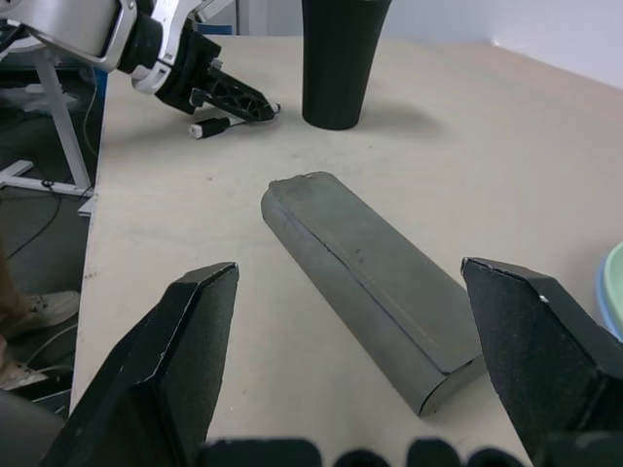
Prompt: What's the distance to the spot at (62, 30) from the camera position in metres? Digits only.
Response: 0.270

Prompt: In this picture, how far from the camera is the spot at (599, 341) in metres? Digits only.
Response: 0.062

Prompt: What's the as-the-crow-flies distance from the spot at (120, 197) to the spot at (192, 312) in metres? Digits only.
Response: 0.228

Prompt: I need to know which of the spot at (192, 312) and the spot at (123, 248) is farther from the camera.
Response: spot at (123, 248)

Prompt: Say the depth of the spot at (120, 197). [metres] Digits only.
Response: 0.268

